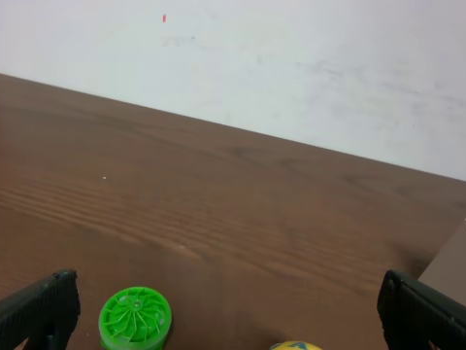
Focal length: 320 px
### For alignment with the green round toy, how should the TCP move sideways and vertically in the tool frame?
0.065 metres to the left and 0.121 metres down.

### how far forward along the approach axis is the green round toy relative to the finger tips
0.091 metres.

